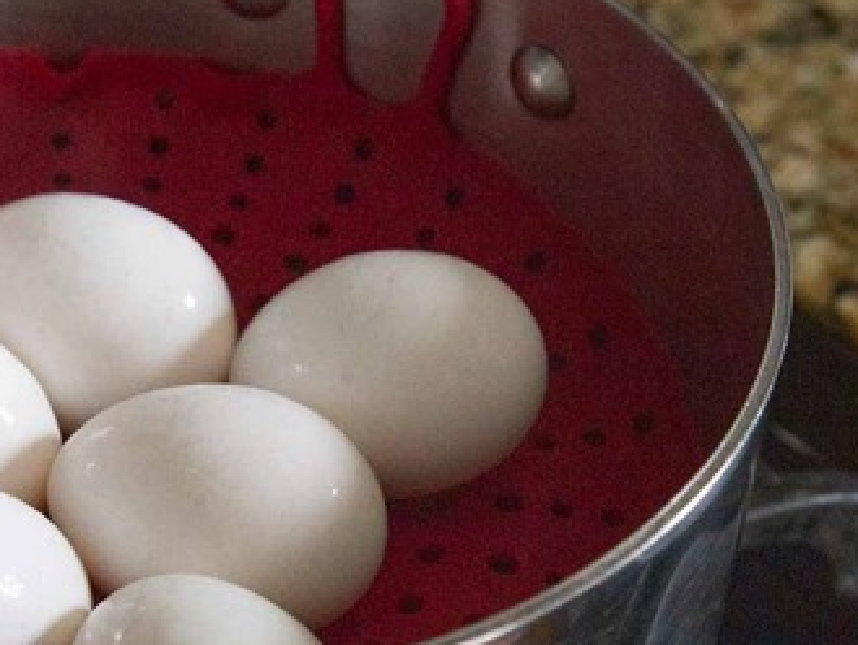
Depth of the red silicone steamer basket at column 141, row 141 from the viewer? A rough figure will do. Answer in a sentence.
The red silicone steamer basket at column 141, row 141 appears at a camera distance of 58 centimetres.

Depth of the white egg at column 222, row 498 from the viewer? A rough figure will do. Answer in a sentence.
The white egg at column 222, row 498 appears at a camera distance of 48 centimetres.

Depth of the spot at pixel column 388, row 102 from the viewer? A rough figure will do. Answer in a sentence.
The spot at pixel column 388, row 102 appears at a camera distance of 57 centimetres.

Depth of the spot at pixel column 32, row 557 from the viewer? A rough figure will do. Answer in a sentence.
The spot at pixel column 32, row 557 appears at a camera distance of 47 centimetres.

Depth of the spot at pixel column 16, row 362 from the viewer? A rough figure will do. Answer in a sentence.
The spot at pixel column 16, row 362 appears at a camera distance of 51 centimetres.

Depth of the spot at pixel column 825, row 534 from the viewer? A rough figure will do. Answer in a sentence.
The spot at pixel column 825, row 534 appears at a camera distance of 54 centimetres.

